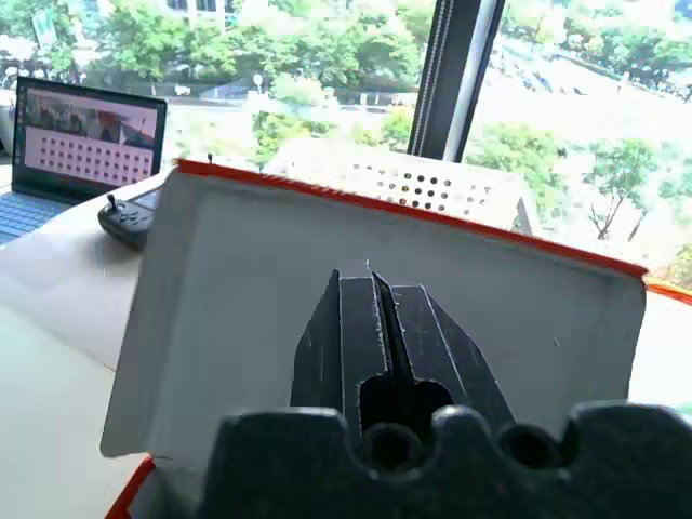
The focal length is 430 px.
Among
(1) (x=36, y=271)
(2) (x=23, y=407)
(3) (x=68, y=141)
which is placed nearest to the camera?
(2) (x=23, y=407)

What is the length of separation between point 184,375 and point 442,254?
5.93 inches

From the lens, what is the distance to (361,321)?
75mm

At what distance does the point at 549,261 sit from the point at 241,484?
0.615 feet

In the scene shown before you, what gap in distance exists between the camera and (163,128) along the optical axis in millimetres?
865

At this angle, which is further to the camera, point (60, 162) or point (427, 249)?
point (60, 162)

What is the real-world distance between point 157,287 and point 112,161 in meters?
0.764

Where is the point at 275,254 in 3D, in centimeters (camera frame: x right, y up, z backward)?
(-3.2, 0.2, -21.0)

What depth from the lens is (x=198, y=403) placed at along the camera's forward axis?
232 millimetres

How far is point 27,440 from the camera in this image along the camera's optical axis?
1.011 feet

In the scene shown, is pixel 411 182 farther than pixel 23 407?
Yes

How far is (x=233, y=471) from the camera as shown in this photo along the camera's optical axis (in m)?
0.050

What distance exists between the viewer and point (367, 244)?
0.668 ft

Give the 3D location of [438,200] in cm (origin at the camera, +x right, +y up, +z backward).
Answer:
(14.3, 8.5, -62.3)

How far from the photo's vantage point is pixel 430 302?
0.083m

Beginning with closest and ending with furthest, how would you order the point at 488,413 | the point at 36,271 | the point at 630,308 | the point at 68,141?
the point at 488,413 → the point at 630,308 → the point at 36,271 → the point at 68,141

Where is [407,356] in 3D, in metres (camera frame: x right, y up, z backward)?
(0.011, -0.016, -0.070)

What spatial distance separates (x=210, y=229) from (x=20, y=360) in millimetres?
280

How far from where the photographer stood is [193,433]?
237mm

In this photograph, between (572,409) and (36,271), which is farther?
(36,271)

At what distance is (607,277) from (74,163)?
94.5 cm

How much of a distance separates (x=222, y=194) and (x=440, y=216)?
0.351 ft

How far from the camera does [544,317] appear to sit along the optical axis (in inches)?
7.95
